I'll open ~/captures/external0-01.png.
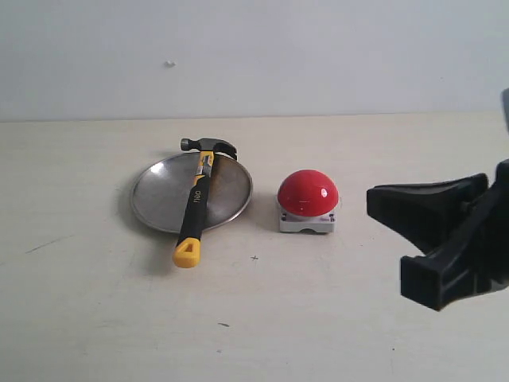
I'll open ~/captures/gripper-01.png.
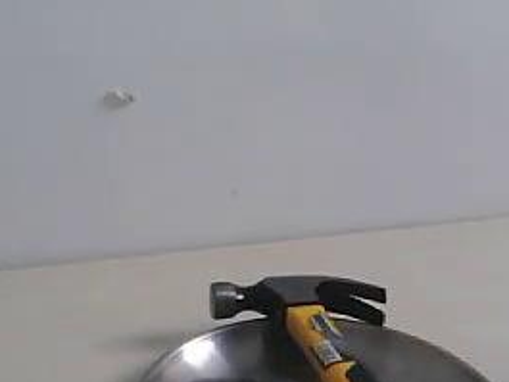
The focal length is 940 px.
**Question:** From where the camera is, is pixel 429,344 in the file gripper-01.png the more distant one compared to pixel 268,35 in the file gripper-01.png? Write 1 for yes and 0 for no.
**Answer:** 0

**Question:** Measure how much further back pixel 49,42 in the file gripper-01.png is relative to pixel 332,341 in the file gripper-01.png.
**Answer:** Pixel 49,42 in the file gripper-01.png is farther by 118 mm.

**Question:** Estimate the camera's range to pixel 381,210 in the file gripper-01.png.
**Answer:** Maybe 791 mm.

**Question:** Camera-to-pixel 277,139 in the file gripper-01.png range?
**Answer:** It's about 737 mm away.

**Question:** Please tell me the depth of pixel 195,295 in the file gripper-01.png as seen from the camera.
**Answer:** Approximately 671 mm.

